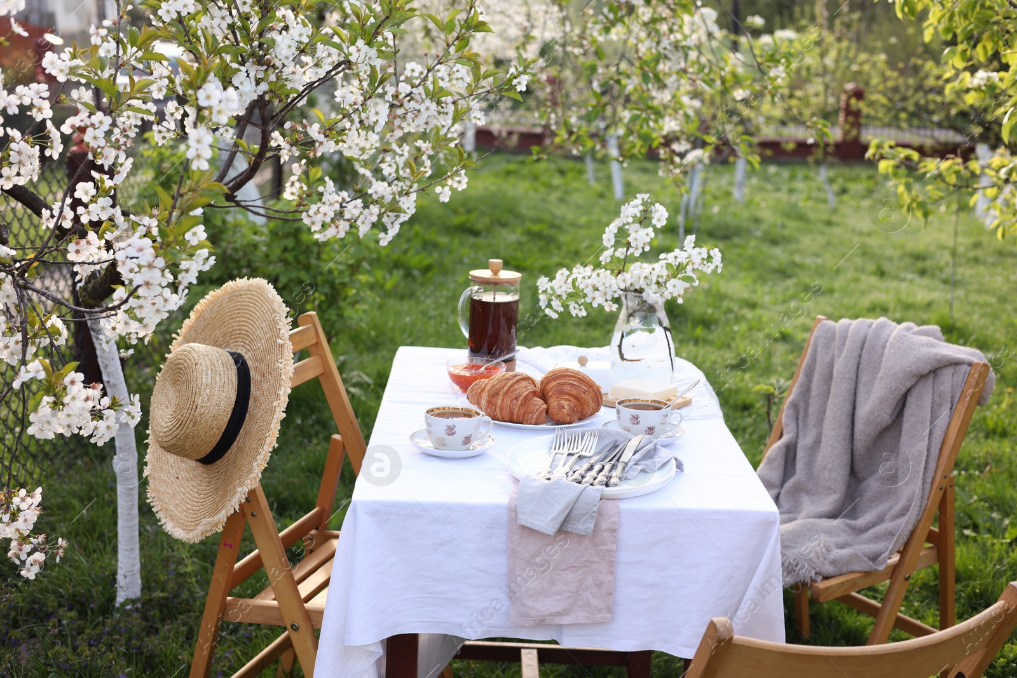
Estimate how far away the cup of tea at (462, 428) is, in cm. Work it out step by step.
Edges: (425, 428), (491, 428)
Physical span parallel to the image plane ≈ 14.3 cm
Span in the image = 491 − 425 = 66 px
Focal length ≈ 830 px
Distance = focal length × physical span / span in the image = 830 × 14.3 / 66 = 179.8 cm
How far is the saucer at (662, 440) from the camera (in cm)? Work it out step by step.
Edges: (601, 426), (685, 433)
Physical span parallel to the image plane ≈ 19.8 cm
Span in the image = √((685 − 601)² + (433 − 426)²) = 84 px
Distance = focal length × physical span / span in the image = 830 × 19.8 / 84 = 195.6 cm
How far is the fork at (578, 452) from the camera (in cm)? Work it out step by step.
Edges: (597, 431), (550, 479)
Physical span parallel to the image plane ≈ 14.6 cm
Span in the image = √((597 − 550)² + (479 − 431)²) = 67 px
Distance = focal length × physical span / span in the image = 830 × 14.6 / 67 = 180.9 cm
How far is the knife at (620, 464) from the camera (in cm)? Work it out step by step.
Edges: (643, 434), (598, 485)
Physical span parallel to the image plane ≈ 14.0 cm
Span in the image = √((643 − 598)² + (485 − 434)²) = 68 px
Distance = focal length × physical span / span in the image = 830 × 14.0 / 68 = 170.9 cm
